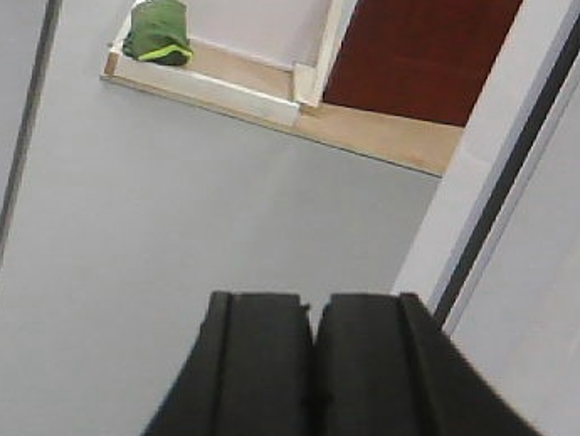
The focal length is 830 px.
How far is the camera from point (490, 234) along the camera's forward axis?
338 millimetres

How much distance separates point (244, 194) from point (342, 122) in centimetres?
71.9

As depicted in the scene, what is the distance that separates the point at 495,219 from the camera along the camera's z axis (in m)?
0.350

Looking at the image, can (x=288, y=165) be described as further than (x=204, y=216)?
Yes

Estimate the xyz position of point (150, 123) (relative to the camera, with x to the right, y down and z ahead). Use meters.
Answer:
(-0.416, -0.278, 2.448)

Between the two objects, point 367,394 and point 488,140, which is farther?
point 488,140

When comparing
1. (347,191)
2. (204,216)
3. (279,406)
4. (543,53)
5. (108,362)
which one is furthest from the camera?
(347,191)

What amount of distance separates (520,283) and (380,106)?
8.855 feet

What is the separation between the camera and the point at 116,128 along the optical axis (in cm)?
236.1

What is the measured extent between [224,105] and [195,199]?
599 mm

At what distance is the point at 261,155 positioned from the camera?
8.198 ft

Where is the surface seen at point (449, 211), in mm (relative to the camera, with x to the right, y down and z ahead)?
(75, -3, 391)

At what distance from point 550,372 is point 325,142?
92.59 inches

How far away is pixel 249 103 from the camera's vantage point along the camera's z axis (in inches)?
106.00

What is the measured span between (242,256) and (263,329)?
193.2 centimetres

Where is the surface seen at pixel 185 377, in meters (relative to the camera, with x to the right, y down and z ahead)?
(-0.012, 0.018, 0.097)

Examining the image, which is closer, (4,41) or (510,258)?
(4,41)

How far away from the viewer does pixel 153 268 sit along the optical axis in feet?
6.177

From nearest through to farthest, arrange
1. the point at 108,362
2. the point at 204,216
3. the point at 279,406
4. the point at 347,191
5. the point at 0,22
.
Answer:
the point at 279,406 → the point at 0,22 → the point at 108,362 → the point at 204,216 → the point at 347,191

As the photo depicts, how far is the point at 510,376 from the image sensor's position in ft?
1.235

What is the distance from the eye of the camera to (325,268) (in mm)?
2108

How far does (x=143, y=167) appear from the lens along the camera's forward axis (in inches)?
87.65

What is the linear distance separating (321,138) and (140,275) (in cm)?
104.3
